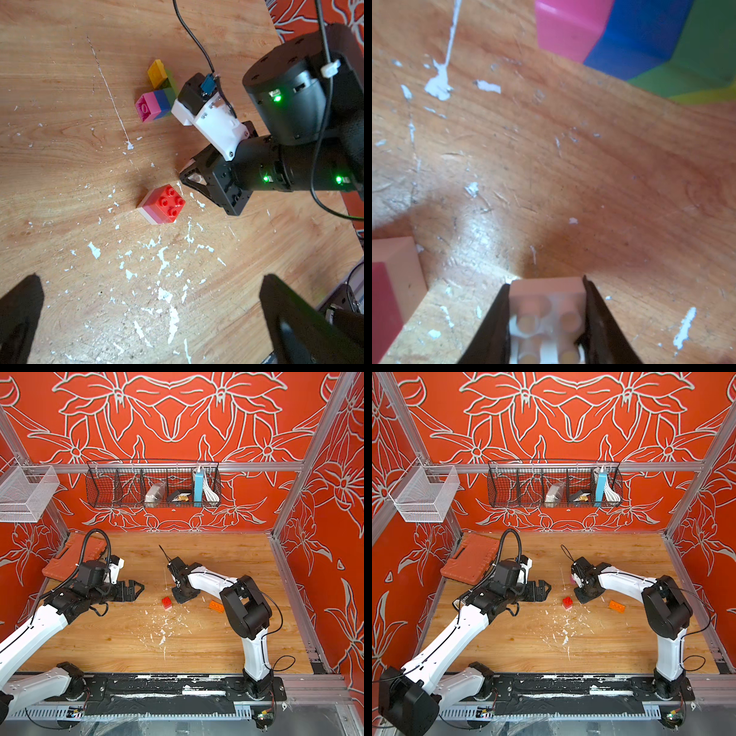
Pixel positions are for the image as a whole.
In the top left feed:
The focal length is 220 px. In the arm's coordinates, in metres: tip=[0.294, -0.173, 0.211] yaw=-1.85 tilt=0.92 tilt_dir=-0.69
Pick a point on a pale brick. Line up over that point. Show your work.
Pale brick: at (150, 217)
Spot straight below the gripper: (74, 260)
Error right in the picture: about 0.090 m
Error up in the picture: about 0.049 m
Picture right, in the arm's axes = (cos(yaw), sin(yaw)) = (cos(-1.85), sin(-1.85)) = (-0.276, -0.961)
Picture up, in the arm's axes = (-sin(yaw), cos(yaw)) = (0.961, -0.276)
Move = error right * picture right + error up * picture up = 0.090 * (-0.276, -0.961) + 0.049 * (0.961, -0.276) = (0.022, -0.100) m
Goal = tip + move = (0.294, -0.173) + (0.022, -0.100) = (0.316, -0.273) m
Length of the move = sqrt(0.022^2 + (-0.100)^2) = 0.102 m
Lined up to begin with (within 0.02 m)? 0.102 >= 0.02, so no
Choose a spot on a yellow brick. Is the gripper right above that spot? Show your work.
Yellow brick: at (158, 72)
Spot straight below the gripper: (74, 260)
Error right in the picture: about 0.097 m
Error up in the picture: about 0.259 m
Picture right, in the arm's axes = (cos(yaw), sin(yaw)) = (cos(-1.85), sin(-1.85)) = (-0.276, -0.961)
Picture up, in the arm's axes = (-sin(yaw), cos(yaw)) = (0.961, -0.276)
Move = error right * picture right + error up * picture up = 0.097 * (-0.276, -0.961) + 0.259 * (0.961, -0.276) = (0.222, -0.165) m
Goal = tip + move = (0.294, -0.173) + (0.222, -0.165) = (0.516, -0.338) m
Length of the move = sqrt(0.222^2 + (-0.165)^2) = 0.277 m
Lined up (within 0.02 m)? 0.277 >= 0.02, so no
